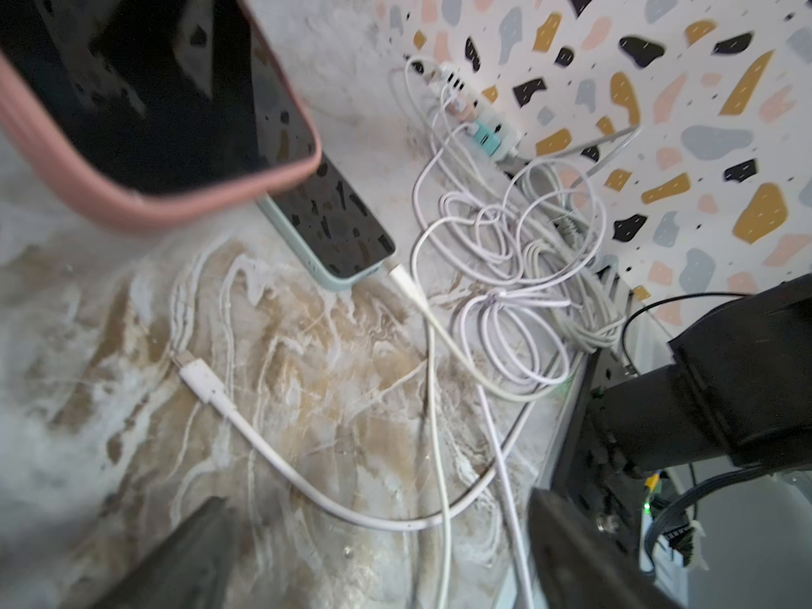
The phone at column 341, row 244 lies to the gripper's left.
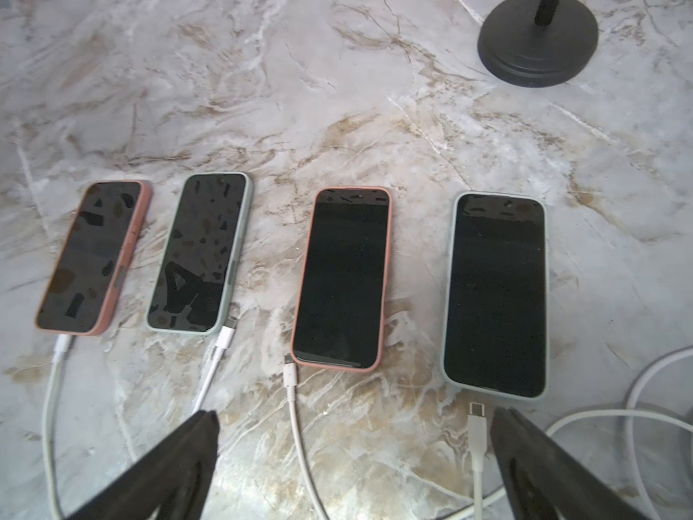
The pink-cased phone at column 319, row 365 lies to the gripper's left.
